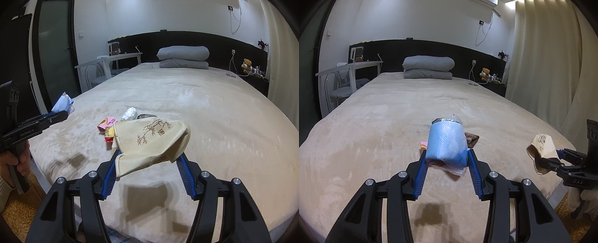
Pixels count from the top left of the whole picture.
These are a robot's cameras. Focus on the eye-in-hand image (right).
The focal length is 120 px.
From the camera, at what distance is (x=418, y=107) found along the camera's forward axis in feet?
1.635

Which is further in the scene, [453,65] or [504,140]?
[453,65]

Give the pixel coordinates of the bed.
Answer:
(373, 115)

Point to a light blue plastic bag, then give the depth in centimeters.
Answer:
[446, 144], 10.2 centimeters

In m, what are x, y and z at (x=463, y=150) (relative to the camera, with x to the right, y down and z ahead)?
(0.014, 0.024, 0.107)

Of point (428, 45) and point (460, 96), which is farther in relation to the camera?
point (428, 45)

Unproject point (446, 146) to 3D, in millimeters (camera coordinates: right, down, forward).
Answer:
(-3, 19, 100)

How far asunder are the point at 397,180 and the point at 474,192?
201 millimetres

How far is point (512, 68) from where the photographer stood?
170.3 cm

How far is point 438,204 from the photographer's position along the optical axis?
0.181m

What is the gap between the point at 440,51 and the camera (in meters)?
1.630

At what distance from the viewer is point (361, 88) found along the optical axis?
2.399ft

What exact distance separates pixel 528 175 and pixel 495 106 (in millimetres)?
578

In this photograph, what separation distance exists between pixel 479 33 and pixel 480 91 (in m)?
1.465

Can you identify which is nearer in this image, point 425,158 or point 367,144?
point 425,158

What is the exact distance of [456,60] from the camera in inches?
70.01

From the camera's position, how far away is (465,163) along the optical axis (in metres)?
0.104

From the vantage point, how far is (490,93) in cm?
122.8

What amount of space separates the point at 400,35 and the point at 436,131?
2.048 meters
